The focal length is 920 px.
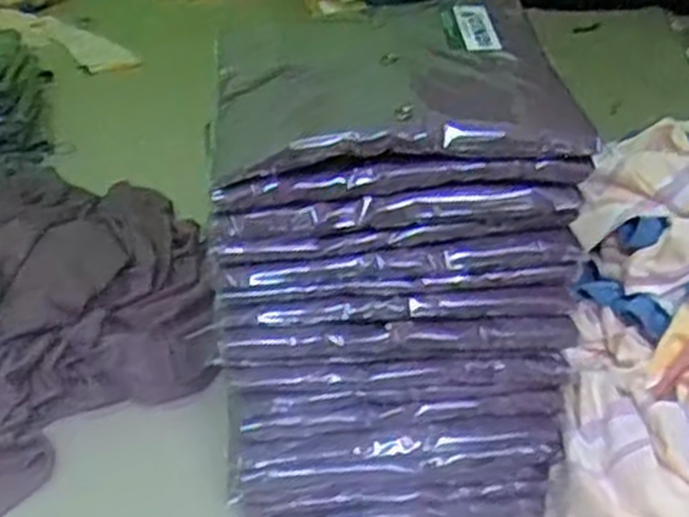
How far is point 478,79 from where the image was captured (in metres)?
0.650

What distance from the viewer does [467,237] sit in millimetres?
663

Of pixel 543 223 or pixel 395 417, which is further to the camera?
pixel 395 417

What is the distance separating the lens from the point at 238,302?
0.672 metres

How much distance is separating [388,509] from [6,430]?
37.8cm

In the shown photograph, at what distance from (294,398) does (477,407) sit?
0.466 feet

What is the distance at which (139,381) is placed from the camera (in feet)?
2.993

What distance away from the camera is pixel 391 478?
750 millimetres

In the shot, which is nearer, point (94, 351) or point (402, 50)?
point (402, 50)

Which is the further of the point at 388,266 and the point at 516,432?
the point at 516,432

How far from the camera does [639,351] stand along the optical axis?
0.832 m

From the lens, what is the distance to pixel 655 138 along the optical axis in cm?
93.0

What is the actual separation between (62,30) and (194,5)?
32.5cm

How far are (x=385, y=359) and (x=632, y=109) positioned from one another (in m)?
1.032

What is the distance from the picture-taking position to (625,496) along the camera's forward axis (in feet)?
2.301

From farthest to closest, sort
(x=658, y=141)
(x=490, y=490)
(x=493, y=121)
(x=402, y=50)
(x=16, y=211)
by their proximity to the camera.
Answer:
(x=16, y=211)
(x=658, y=141)
(x=490, y=490)
(x=402, y=50)
(x=493, y=121)

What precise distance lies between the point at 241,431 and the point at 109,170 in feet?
2.512

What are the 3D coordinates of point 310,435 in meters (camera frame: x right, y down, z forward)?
(-0.027, 0.140, 0.729)

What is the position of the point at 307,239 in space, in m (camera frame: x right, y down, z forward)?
(-0.026, -0.014, 0.649)

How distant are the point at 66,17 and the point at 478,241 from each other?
71.09 inches

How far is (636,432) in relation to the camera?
71.3cm

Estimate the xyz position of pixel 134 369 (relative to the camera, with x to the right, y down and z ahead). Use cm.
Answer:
(-21.4, 11.3, 92.1)

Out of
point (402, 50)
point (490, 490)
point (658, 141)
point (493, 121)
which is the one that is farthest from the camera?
point (658, 141)
